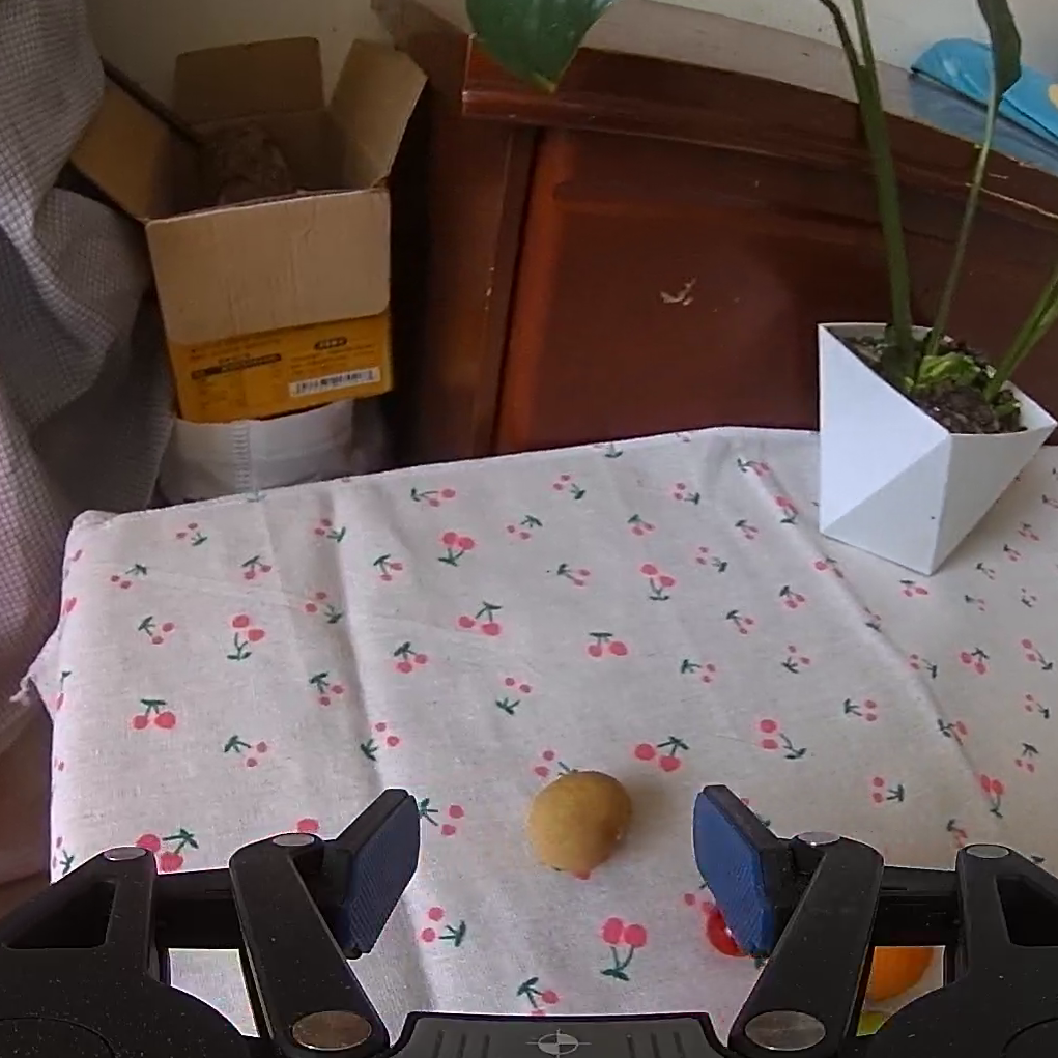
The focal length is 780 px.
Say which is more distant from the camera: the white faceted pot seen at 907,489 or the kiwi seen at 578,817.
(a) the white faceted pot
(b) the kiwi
a
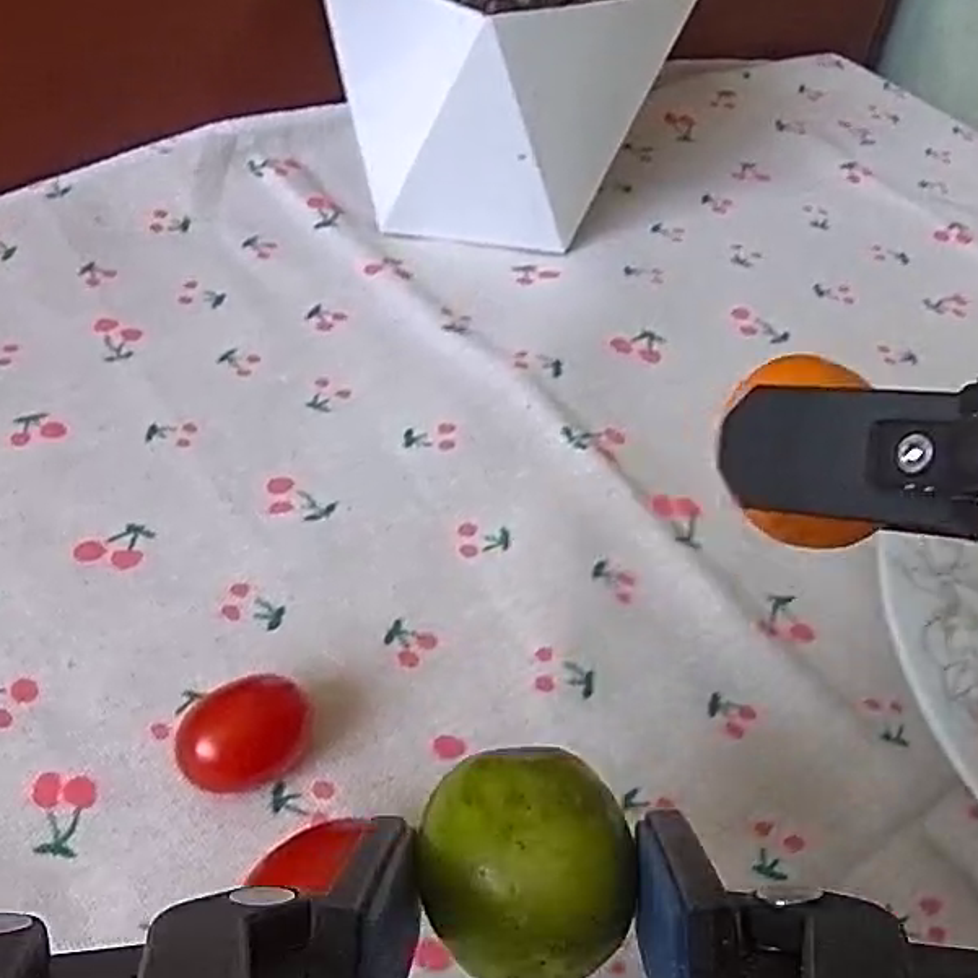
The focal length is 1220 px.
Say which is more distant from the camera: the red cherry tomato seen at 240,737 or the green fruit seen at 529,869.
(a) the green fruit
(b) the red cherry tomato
b
